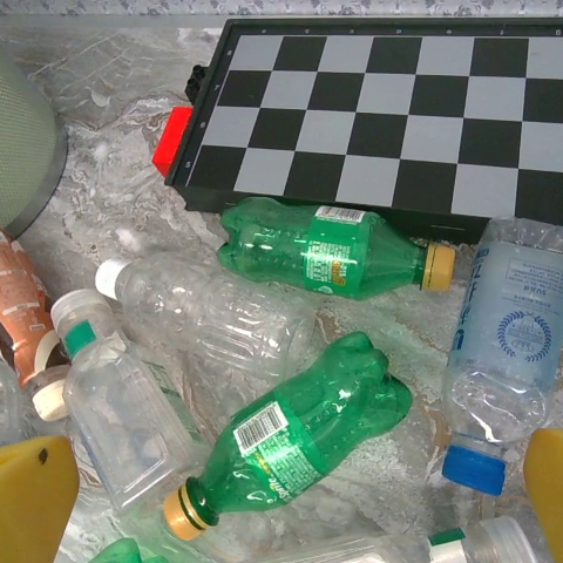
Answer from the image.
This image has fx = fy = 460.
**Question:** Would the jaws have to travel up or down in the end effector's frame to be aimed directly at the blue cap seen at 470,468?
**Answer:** down

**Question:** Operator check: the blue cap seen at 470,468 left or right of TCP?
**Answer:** right

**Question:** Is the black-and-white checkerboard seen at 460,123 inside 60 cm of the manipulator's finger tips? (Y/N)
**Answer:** Y

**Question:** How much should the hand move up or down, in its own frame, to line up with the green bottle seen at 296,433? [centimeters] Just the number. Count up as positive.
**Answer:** -11.3

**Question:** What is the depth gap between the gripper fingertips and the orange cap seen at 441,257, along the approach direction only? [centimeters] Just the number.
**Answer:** 20.0

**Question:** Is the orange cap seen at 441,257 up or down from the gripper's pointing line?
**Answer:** down

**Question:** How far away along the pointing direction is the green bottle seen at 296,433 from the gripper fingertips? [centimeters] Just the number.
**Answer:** 12.5

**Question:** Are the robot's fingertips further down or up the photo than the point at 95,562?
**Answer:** up

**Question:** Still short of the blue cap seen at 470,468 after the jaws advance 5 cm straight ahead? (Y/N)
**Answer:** Y

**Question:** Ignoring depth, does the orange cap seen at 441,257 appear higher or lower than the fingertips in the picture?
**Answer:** higher

